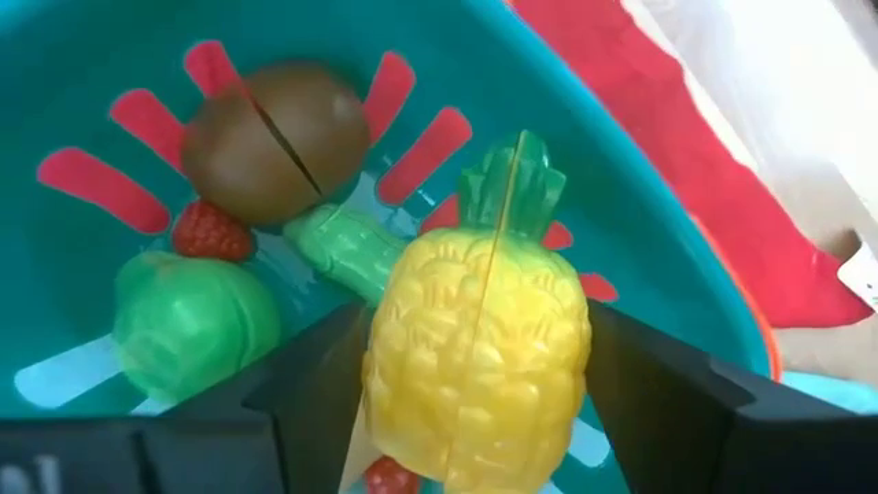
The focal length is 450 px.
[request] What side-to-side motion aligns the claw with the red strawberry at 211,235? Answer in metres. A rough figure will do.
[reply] left: 0.10
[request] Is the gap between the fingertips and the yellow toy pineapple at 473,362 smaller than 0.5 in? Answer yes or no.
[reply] No
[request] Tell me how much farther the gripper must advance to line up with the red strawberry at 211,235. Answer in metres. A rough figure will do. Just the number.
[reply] 0.06
